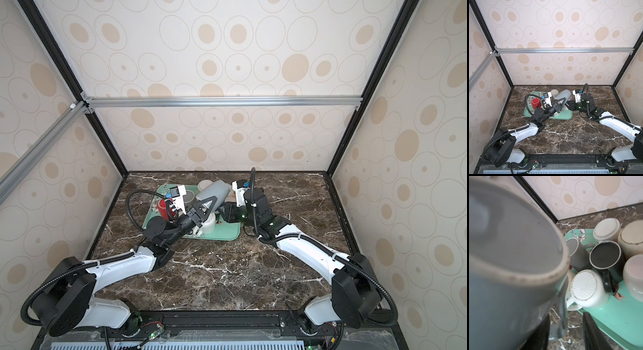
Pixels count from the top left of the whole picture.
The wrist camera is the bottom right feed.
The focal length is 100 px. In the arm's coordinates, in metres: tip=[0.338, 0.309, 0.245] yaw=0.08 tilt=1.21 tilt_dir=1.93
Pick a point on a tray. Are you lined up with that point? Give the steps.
Tray: at (630, 319)
Where the gripper would land if lowered vertically: (565, 317)
Offset right in the picture ≈ 0.030 m
Offset up in the picture ≈ 0.023 m, after correcting for the viewing angle (in raw pixels, the point is below the landing spot)
Picture right, in the arm's axes = (cos(yaw), sin(yaw)) = (cos(0.08), sin(0.08)) = (0.997, 0.080)
Picture up, in the arm's axes = (-sin(yaw), cos(yaw)) = (-0.080, 0.997)
Move = offset right * picture right + offset up * picture up = 0.030 * (0.997, 0.080) + 0.023 * (-0.080, 0.997) = (0.028, 0.025) m
New position = tip + move = (0.338, 0.309) + (0.028, 0.025) = (0.366, 0.334) m
Length of the move = sqrt(0.028^2 + 0.025^2) = 0.038 m
Lined up (within 0.02 m)? 0.038 >= 0.02, so no
